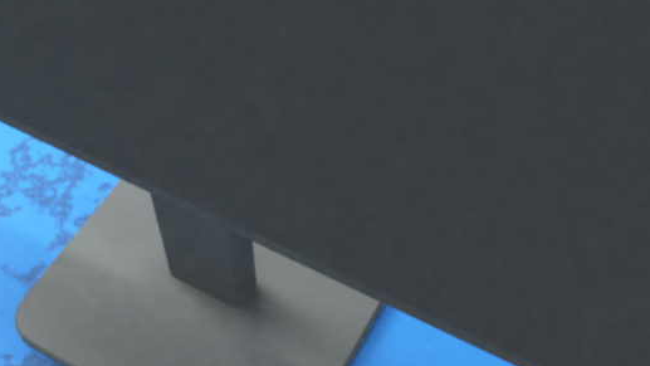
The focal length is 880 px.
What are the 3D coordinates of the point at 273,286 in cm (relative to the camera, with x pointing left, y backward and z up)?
(3.6, -60.8, -7.1)

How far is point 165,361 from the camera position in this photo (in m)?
0.572

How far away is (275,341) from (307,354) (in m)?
0.022

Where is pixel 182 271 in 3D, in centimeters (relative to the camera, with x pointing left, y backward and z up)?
(9.6, -59.4, -6.0)

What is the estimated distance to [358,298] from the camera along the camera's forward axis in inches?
23.74

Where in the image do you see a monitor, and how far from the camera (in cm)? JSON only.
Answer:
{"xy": [361, 120], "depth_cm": 36.3}

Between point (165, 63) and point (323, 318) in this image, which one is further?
point (323, 318)

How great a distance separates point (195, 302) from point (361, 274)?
18.1 cm

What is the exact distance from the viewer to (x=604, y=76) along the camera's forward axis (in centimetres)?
28.8

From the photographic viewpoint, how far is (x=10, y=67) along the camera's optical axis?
0.478 metres

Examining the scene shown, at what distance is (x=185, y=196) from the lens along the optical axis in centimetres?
48.9

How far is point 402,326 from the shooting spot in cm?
60.3

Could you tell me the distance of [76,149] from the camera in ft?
1.684

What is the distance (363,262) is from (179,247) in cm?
16.7

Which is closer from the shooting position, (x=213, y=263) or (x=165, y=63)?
(x=165, y=63)

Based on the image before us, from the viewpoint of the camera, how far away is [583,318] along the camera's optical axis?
39.0 centimetres

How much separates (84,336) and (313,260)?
200mm
